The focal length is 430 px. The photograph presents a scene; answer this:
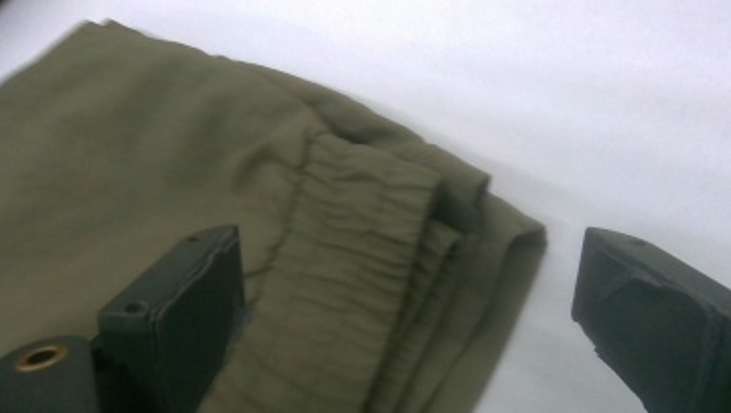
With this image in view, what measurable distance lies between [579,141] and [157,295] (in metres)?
0.156

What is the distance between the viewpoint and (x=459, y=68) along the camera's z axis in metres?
0.192

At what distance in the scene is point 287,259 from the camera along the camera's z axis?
0.142 metres

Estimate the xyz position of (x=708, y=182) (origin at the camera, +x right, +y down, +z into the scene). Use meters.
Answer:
(0.119, -0.008, 0.148)

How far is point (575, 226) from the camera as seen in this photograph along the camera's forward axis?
0.151 meters

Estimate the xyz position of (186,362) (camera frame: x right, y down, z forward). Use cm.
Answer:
(-2.9, 2.6, 7.0)

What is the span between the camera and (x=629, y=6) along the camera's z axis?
0.615 ft

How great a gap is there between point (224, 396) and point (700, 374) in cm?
11.9

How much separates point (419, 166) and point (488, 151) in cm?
5.1

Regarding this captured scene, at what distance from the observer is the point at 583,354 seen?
133 mm

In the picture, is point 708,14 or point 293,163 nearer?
point 293,163

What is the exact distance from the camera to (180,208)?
0.588 feet

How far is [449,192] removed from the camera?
0.440 ft

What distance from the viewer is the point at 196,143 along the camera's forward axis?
6.84 inches

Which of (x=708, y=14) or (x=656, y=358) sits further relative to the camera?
(x=708, y=14)

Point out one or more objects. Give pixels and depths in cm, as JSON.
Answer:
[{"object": "elastic waistband", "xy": [366, 279], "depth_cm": 13.0}]

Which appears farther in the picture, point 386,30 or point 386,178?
point 386,30

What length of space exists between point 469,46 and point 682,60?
0.278 feet
